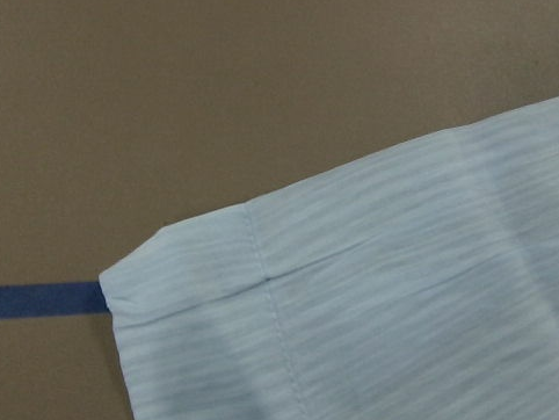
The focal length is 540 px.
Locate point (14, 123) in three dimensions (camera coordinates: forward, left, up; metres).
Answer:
(0.180, 0.088, 0.029)

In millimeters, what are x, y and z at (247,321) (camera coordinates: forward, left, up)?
(167, 10, -35)

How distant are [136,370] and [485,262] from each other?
0.12 meters

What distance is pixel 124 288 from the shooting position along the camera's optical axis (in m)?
0.16

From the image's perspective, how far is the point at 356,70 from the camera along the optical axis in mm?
199

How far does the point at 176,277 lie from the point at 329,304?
49 millimetres

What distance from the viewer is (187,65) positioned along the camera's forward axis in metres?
0.19

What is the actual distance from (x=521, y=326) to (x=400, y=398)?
4.8cm

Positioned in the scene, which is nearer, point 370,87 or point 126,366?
point 126,366

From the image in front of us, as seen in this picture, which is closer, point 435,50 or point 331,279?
point 331,279

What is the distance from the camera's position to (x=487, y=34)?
0.21 meters

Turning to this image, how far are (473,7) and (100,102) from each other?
148 mm

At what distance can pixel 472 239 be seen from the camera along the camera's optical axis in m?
0.18

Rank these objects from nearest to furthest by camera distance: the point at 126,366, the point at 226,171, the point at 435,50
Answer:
the point at 126,366 < the point at 226,171 < the point at 435,50

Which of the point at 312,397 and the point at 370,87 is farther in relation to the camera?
the point at 370,87

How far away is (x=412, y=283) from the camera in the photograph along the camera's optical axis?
177mm

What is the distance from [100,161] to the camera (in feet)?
0.59

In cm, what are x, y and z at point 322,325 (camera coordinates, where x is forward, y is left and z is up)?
(17.0, -1.4, -3.6)

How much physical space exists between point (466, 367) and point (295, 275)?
0.06 m

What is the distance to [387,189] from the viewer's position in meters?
0.19

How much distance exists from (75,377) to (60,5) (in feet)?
0.42

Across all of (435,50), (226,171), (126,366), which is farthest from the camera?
(435,50)

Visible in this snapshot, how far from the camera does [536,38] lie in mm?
213
